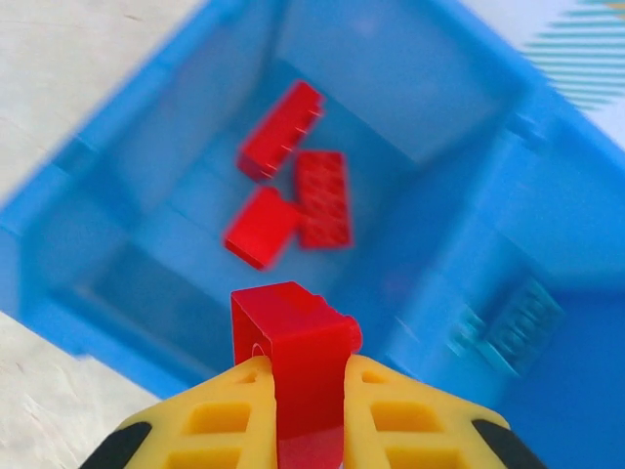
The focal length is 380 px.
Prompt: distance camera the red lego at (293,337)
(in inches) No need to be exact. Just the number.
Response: 3

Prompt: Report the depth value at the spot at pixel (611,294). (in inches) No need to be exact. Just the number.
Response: 10

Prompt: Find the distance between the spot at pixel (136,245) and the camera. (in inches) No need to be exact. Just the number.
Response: 9

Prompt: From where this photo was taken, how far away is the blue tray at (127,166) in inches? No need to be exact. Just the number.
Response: 6

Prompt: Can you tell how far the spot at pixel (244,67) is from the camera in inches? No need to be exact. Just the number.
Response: 9

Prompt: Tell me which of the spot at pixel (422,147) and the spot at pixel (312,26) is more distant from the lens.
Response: spot at pixel (422,147)

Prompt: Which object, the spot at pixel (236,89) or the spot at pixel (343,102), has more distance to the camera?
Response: spot at pixel (343,102)

